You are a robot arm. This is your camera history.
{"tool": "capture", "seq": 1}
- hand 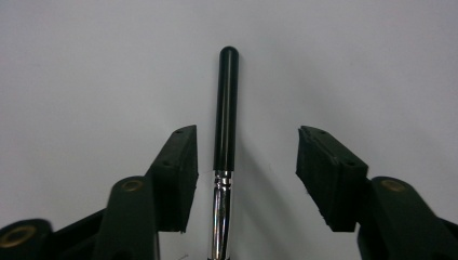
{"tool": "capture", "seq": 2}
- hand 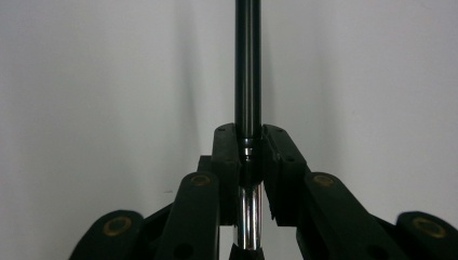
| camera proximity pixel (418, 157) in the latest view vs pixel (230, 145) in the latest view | pixel (230, 145) in the latest view |
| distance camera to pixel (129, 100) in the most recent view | 16.2cm |
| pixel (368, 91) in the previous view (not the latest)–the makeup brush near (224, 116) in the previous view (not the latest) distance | 9.0cm |
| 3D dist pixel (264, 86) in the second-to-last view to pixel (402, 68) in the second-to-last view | 8.7cm |
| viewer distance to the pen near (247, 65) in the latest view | 8.2cm |
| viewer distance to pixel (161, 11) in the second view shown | 16.1cm |
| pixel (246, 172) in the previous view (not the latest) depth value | 13.8cm |
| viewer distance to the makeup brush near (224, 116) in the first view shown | 13.3cm |
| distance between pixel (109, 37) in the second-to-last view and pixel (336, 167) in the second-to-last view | 15.3cm |
